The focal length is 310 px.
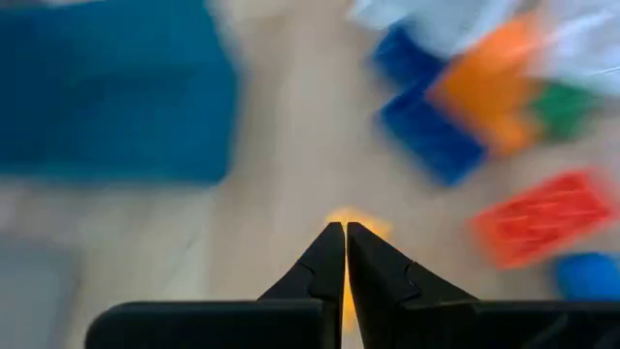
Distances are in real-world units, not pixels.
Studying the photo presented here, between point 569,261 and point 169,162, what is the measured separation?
0.26 meters

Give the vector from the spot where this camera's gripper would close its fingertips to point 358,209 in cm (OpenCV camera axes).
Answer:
(1.9, 0.1, 9.1)

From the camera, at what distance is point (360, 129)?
0.21 metres

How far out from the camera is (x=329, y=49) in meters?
0.23

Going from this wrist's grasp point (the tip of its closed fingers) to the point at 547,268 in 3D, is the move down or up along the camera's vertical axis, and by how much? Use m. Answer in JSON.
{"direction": "down", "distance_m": 0.030}

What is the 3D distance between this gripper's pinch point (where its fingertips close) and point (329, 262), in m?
0.04

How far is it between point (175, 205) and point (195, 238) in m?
0.03

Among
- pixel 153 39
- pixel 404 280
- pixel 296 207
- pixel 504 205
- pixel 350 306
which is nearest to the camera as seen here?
pixel 404 280

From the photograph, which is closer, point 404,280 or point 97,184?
point 404,280

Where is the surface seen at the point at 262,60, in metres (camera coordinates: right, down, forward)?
(-0.040, -0.092, 0.245)

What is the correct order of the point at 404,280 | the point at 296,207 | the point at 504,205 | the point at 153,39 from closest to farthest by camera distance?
the point at 404,280, the point at 504,205, the point at 296,207, the point at 153,39

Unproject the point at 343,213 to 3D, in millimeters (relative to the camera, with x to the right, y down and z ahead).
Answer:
(20, 23, 202)

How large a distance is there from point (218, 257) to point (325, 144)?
0.344ft

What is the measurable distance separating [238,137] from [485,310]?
8.46 inches

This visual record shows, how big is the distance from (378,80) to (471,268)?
135 millimetres

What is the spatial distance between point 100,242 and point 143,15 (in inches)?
6.57

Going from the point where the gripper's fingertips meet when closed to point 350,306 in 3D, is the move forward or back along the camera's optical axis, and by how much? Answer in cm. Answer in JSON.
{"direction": "forward", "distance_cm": 7.7}

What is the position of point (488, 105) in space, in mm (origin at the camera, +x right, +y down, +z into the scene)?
(94, -39, 167)

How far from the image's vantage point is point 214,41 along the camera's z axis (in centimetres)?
23.1

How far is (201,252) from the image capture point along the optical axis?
0.702 ft

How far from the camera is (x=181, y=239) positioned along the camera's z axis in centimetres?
21.9

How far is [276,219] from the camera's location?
0.688 feet

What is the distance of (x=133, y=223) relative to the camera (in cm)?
23.0

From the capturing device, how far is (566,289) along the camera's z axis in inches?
6.19

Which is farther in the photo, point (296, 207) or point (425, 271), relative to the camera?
point (296, 207)

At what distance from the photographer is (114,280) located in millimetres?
221

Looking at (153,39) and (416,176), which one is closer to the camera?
(416,176)
